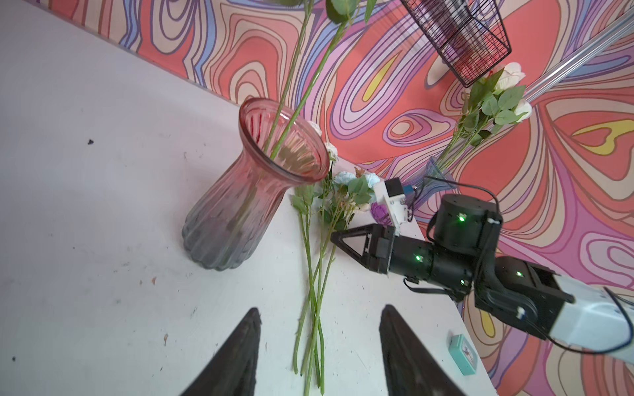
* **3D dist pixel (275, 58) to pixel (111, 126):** 14 inches
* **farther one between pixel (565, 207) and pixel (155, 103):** pixel (565, 207)
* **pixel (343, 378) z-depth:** 14 inches
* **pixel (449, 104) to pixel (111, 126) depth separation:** 16 inches
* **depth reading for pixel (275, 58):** 21 inches
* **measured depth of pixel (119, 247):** 10 inches
